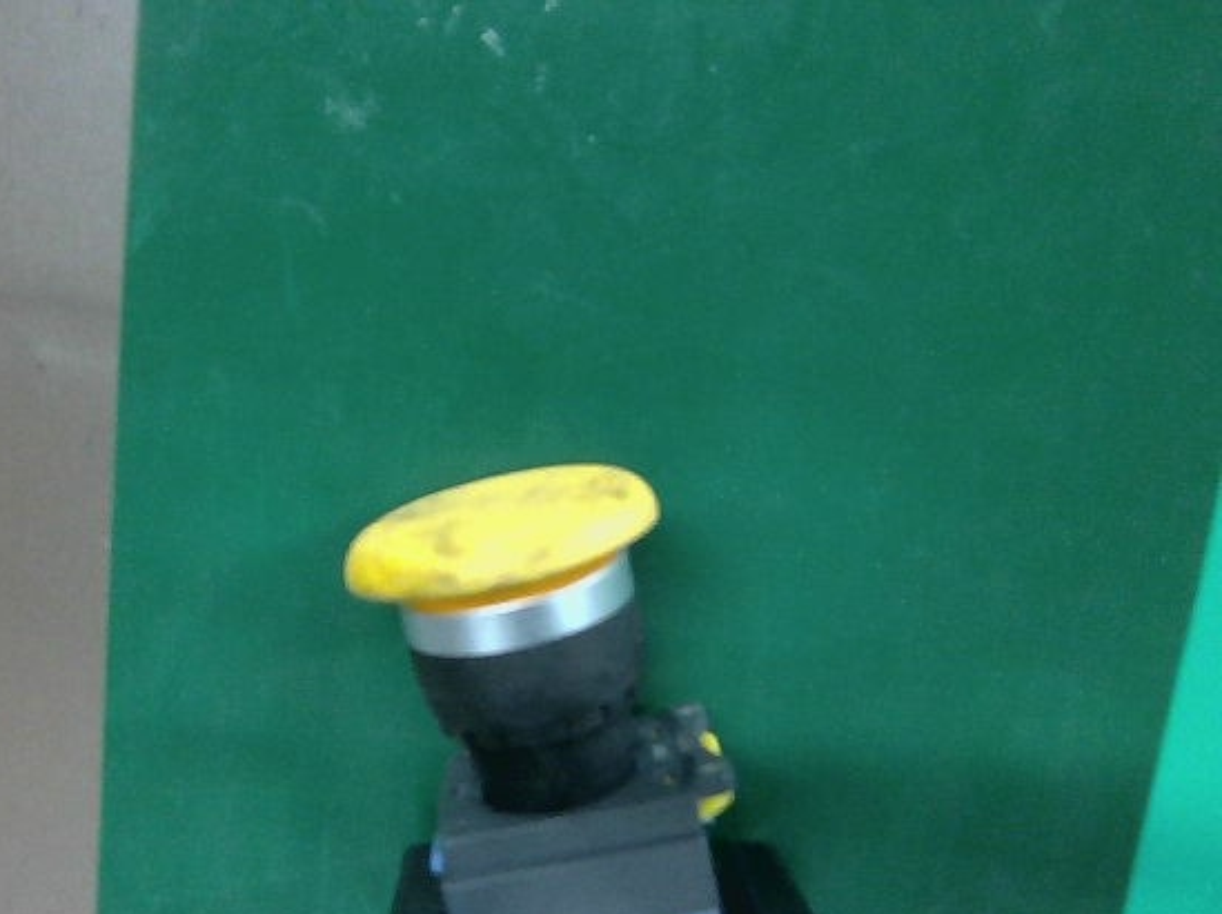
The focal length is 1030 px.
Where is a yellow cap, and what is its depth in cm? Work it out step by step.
Position in the image: (497, 539)
Endpoints: (346, 571), (657, 503)
Size in the image = sqrt((657 - 346)**2 + (571 - 503)**2) = 318 px
Physical size ~ 3.9 cm
Depth = focal length * physical size / size in the image = 1030 * 3.9 / 318 = 12.6 cm
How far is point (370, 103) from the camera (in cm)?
13.0
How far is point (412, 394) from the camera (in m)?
0.136
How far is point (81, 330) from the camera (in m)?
0.208
